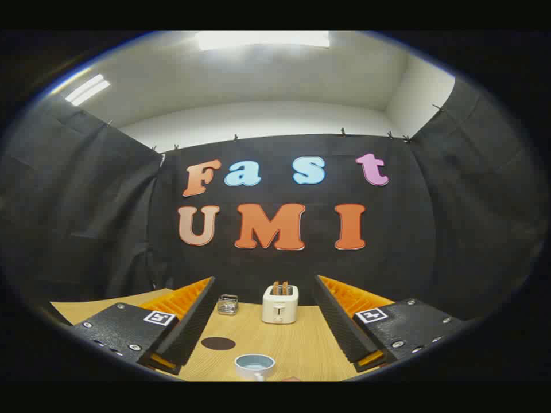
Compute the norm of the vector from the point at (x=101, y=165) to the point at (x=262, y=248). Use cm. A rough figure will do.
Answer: 134 cm
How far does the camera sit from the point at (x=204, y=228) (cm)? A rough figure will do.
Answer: 116 cm
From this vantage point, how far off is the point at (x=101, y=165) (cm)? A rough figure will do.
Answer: 89 cm
